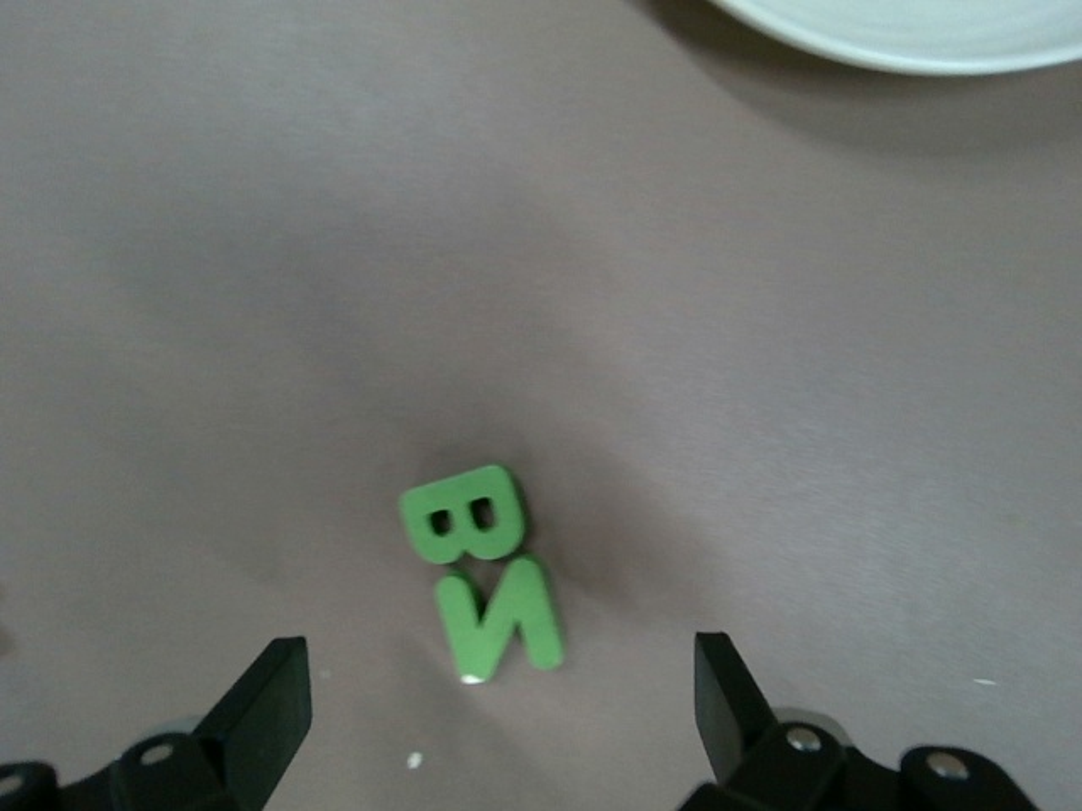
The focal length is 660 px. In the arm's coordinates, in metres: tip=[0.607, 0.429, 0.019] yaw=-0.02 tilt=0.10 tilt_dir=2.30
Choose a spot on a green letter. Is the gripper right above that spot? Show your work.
Green letter: pixel (519, 604)
Where the gripper would land: (508, 625)
Error right in the picture ≈ 0.004 m
Error up in the picture ≈ 0.006 m
Picture right, in the arm's axes = (cos(yaw), sin(yaw)) = (cos(-0.02), sin(-0.02)) = (1.000, -0.020)
Picture up, in the arm's axes = (-sin(yaw), cos(yaw)) = (0.020, 1.000)
Move = error right * picture right + error up * picture up = 0.004 * (1.000, -0.020) + 0.006 * (0.020, 1.000) = (0.004, 0.006) m
Target = tip + move = (0.607, 0.429) + (0.004, 0.006) = (0.611, 0.435) m
Length of the move = sqrt(0.004^2 + 0.006^2) = 0.007 m
Lined up (within 0.02 m)? 0.007 < 0.02, so yes
